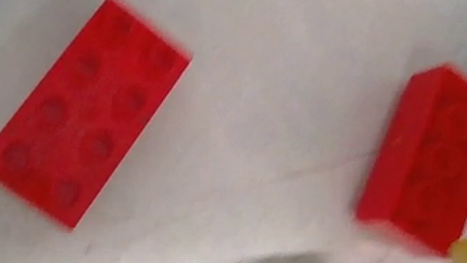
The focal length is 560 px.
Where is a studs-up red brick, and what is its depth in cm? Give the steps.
Position in the image: (67, 137)
Opposite edges: (23, 198), (146, 24)
Size in the image = sqrt((146 - 23)^2 + (198 - 24)^2) = 213 px
Real size: about 6.1 cm
Distance = focal length * real size / size in the image = 560 * 6.1 / 213 = 16.0 cm
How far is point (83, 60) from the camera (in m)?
0.16
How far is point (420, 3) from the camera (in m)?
0.23
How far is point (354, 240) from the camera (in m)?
0.21
